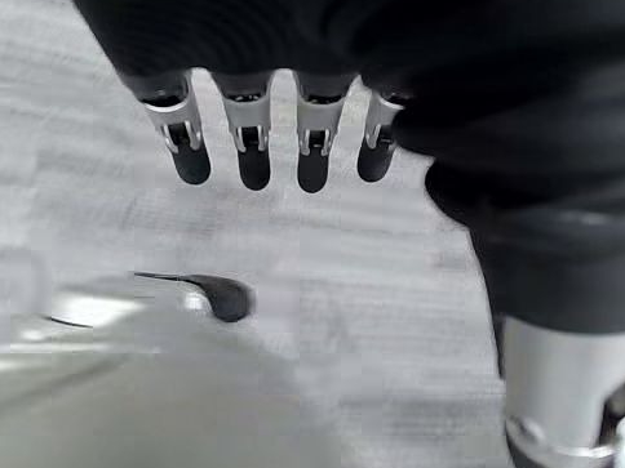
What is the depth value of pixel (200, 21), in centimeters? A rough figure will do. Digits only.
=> 7
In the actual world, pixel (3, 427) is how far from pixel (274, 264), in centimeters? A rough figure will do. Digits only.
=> 49
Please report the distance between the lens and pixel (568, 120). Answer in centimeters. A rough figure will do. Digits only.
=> 5
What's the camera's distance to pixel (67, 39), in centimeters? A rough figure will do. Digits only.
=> 62
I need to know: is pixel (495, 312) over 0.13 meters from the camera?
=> Nope
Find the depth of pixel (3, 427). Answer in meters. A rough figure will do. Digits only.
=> 0.16
